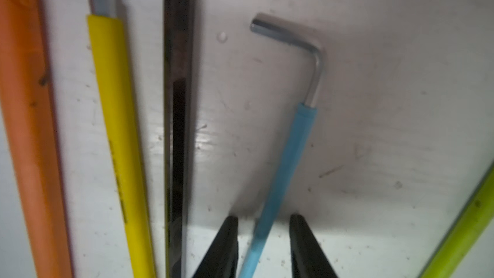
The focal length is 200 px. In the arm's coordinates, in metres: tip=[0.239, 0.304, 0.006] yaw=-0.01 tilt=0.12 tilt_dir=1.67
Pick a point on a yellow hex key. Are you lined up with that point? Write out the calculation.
Yellow hex key: pixel (105, 25)
Going straight down, the gripper lands at: (262, 226)
Gap right in the image: about -0.048 m
Gap up in the image: about 0.084 m
Image right, in the arm's axes = (cos(yaw), sin(yaw)) = (cos(-0.01), sin(-0.01)) = (1.000, -0.010)
Image up, in the arm's axes = (-sin(yaw), cos(yaw)) = (0.010, 1.000)
Move = gap right * image right + gap up * image up = -0.048 * (1.000, -0.010) + 0.084 * (0.010, 1.000) = (-0.047, 0.084) m
New position = tip + move = (0.239, 0.304) + (-0.047, 0.084) = (0.192, 0.388) m
Length of the move = sqrt((-0.047)^2 + 0.084^2) = 0.096 m
Lined up (within 0.02 m)? 0.096 >= 0.02, so no
